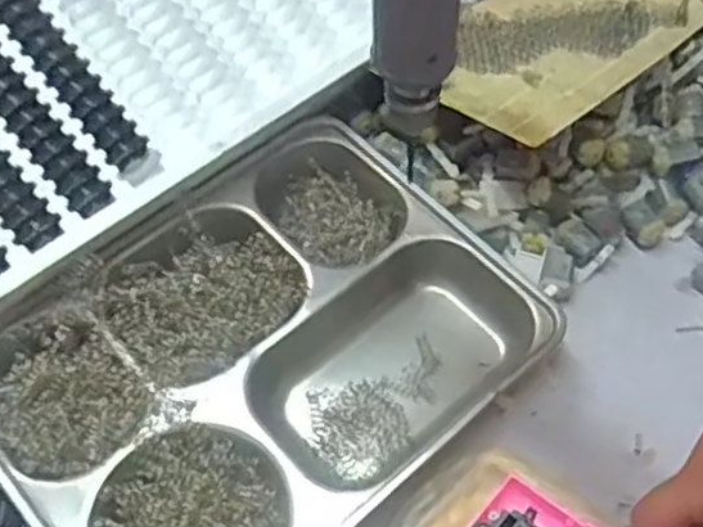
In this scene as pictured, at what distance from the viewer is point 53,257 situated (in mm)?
455

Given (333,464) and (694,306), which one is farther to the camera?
(694,306)

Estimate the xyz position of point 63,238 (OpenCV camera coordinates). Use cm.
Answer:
(-15.8, -1.3, 45.8)

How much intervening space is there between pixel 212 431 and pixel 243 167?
16.9 centimetres

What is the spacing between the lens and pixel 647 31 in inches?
21.45

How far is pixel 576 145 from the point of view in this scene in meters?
0.52

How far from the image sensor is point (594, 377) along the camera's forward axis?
46.5cm

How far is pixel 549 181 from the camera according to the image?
50.9cm

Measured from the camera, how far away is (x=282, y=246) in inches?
19.13

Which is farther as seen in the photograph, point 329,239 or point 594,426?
point 329,239

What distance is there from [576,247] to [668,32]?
0.536ft

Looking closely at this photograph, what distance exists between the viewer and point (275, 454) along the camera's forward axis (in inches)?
16.42

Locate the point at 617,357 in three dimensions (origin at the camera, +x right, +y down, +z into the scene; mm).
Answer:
(158, 56, 471)

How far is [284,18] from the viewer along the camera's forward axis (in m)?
0.53

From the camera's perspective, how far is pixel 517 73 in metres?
0.51

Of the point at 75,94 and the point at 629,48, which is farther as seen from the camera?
the point at 629,48

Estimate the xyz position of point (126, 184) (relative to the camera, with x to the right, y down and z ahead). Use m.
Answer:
(-0.127, -0.044, 0.474)

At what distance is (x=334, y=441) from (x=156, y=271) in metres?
0.14

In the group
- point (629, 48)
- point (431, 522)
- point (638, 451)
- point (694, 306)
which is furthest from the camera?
point (629, 48)

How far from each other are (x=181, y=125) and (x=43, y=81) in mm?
78

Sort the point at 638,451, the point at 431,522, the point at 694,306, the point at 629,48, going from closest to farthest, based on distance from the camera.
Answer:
the point at 431,522 < the point at 638,451 < the point at 694,306 < the point at 629,48

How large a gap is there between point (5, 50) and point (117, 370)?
19.1 centimetres

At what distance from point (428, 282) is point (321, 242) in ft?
0.23
